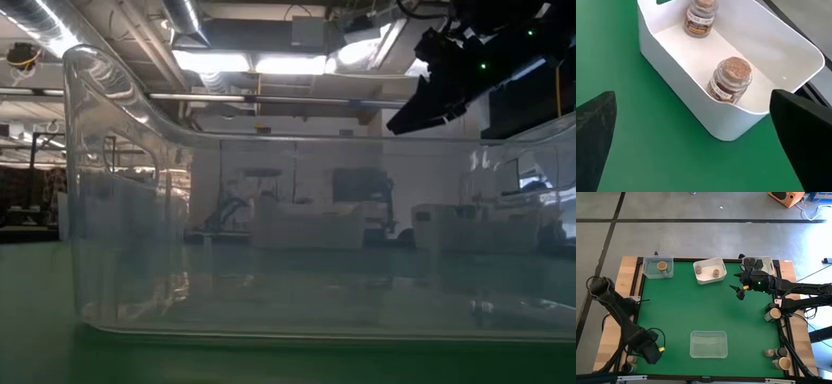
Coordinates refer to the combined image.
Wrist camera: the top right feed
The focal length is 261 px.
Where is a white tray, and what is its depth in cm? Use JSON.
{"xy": [774, 38], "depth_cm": 32.5}
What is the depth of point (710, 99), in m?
0.253
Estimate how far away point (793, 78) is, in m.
0.317
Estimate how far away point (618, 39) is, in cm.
36.3
